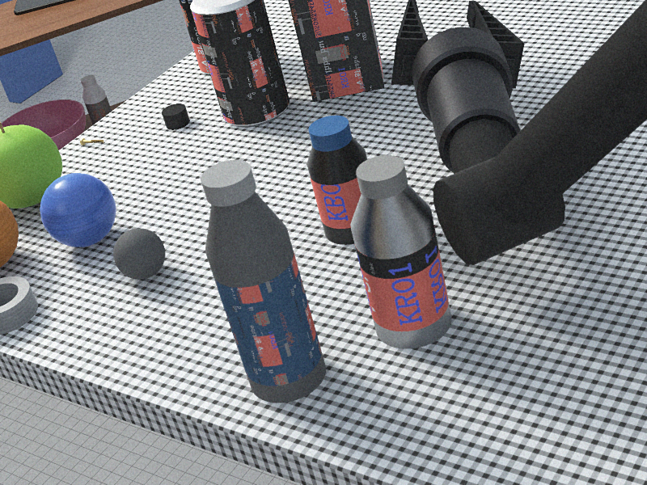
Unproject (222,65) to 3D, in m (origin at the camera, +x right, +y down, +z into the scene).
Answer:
(-0.092, -0.161, 0.982)

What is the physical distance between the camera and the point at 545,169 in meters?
0.63

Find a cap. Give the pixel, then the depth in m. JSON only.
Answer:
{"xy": [175, 116], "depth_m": 1.041}

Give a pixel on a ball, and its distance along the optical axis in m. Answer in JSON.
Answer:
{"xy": [139, 254], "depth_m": 0.819}

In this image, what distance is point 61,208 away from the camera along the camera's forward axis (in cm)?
86.4

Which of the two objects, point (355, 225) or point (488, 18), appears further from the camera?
point (488, 18)

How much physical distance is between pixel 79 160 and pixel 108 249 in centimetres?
17.9

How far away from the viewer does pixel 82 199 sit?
866mm

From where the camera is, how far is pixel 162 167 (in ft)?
3.25

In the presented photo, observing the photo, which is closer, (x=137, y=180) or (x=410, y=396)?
(x=410, y=396)

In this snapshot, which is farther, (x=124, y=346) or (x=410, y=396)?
(x=124, y=346)

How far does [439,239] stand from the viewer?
80.3 cm

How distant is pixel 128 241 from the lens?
822mm

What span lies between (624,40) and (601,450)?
0.23m

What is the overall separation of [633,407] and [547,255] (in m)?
0.16

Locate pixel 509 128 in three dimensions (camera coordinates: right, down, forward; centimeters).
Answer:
(13.1, -8.0, 76.0)

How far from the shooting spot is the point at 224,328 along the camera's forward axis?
770mm

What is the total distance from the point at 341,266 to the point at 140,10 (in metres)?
3.05

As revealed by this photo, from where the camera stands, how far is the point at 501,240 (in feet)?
2.27
